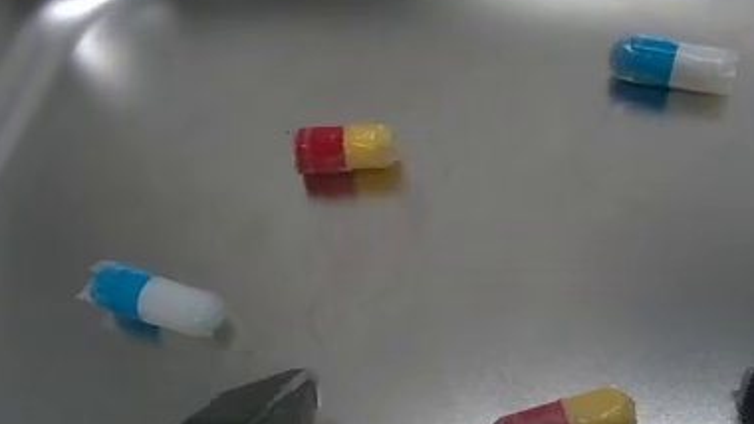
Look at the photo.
| sensor-to-blue-white capsule at column 643, row 60 distance | 137 mm |
| length of the blue-white capsule at column 643, row 60 | 21 mm |
